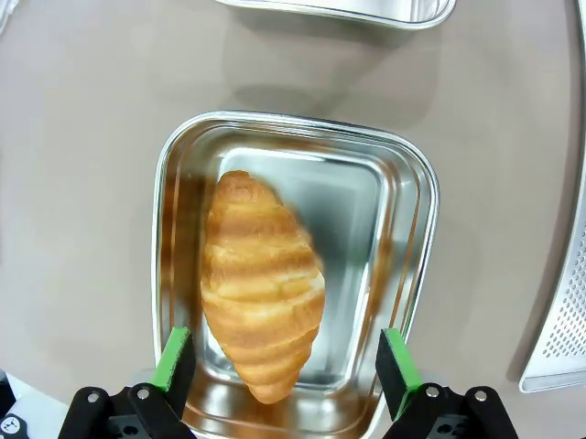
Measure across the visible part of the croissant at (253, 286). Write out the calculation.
Real size ≈ 6.8 cm
Edges: (200, 284), (325, 291)
Size in the image = √((325 − 200)² + (291 − 284)²) = 125 px
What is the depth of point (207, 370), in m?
0.210
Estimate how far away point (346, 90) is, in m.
0.177
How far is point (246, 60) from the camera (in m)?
0.176
